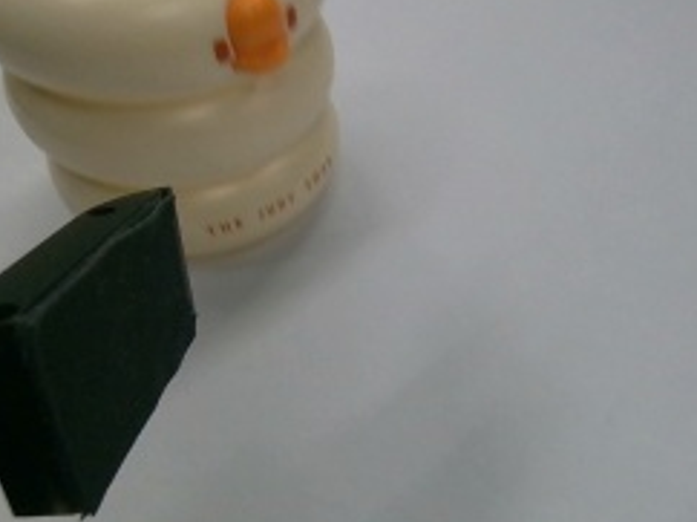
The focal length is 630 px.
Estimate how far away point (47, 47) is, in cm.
15.2
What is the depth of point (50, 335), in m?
0.066
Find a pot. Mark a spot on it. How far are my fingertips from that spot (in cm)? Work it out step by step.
Where the fingertips would meet: at (442, 255), depth ≈ 10.8 cm
Pot: at (151, 96), depth ≈ 16.0 cm
Forward = object depth - fingertip depth = 16.0 - 10.8 = 5.2 cm
Right of the fingertips ≈ -7.3 cm
Down from the fingertips ≈ -4.3 cm
Distance = sqrt(forward^2 + right^2 + down^2) = sqrt(5.2^2 + (-7.3)^2 + (-4.3)^2) = 9.9 cm
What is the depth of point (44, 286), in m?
0.068
